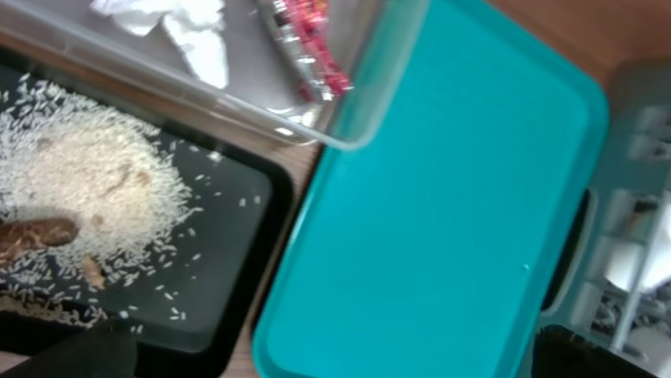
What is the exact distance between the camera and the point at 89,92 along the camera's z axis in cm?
30.5

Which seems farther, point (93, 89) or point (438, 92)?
point (438, 92)

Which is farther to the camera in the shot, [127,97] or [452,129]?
[452,129]

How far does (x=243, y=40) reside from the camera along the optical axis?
341mm

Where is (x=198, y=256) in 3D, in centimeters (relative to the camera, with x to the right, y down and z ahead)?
(-11.3, 5.5, 34.4)

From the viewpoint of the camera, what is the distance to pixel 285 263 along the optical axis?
36.4 cm

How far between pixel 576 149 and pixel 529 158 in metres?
0.072

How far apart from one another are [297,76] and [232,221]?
0.440ft

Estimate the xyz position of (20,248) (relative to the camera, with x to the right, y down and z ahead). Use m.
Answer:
(-0.211, 0.040, 0.278)

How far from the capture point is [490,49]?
0.432 meters

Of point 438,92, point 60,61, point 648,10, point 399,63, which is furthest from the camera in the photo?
point 648,10

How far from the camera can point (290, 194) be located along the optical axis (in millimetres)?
354

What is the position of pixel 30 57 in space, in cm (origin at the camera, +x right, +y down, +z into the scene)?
(-21.4, -9.2, 29.1)

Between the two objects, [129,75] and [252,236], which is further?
[252,236]

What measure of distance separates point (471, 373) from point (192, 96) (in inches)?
15.80

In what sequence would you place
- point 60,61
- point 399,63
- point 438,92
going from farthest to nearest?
1. point 438,92
2. point 60,61
3. point 399,63

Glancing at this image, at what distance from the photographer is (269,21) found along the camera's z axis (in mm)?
327

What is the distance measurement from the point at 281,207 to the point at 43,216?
175 mm

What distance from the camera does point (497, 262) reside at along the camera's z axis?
0.457 m

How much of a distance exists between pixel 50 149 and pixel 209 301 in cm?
16.6

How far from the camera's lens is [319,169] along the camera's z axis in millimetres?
363

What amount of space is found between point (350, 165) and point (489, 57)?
0.627ft

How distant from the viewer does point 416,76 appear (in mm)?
404
